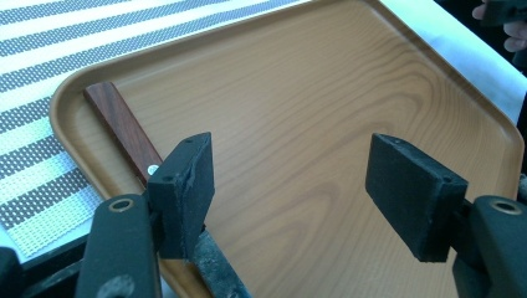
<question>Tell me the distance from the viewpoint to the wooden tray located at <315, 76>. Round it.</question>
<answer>The wooden tray located at <315, 76> sits about 24 cm away.</answer>
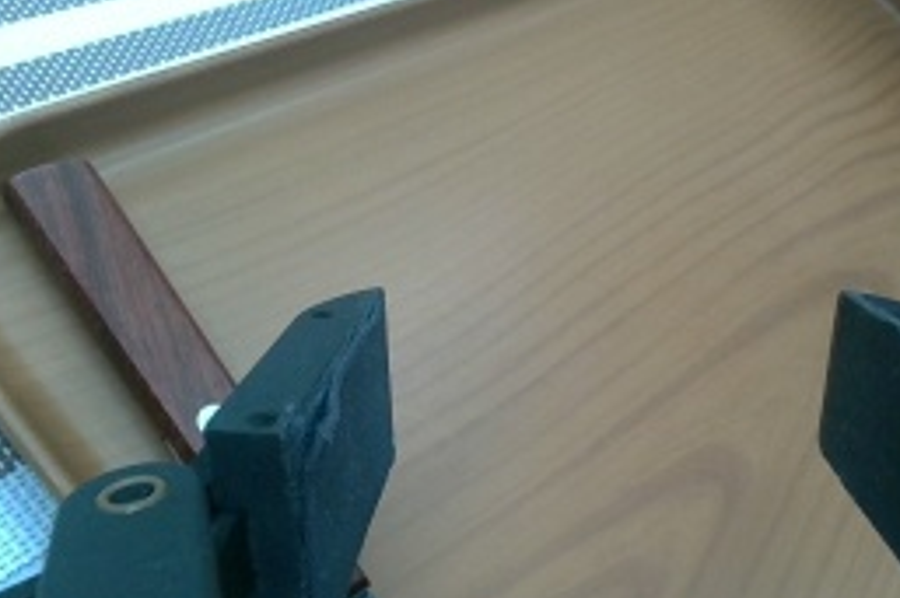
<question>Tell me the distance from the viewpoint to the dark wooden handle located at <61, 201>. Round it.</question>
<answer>The dark wooden handle located at <61, 201> sits about 14 cm away.</answer>
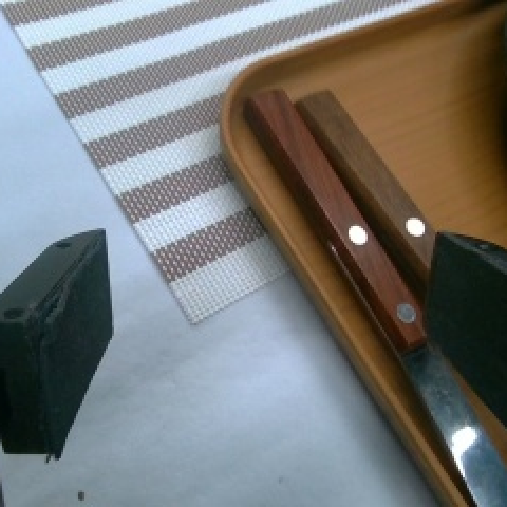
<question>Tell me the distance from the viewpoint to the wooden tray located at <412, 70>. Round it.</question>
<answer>The wooden tray located at <412, 70> sits about 19 cm away.</answer>
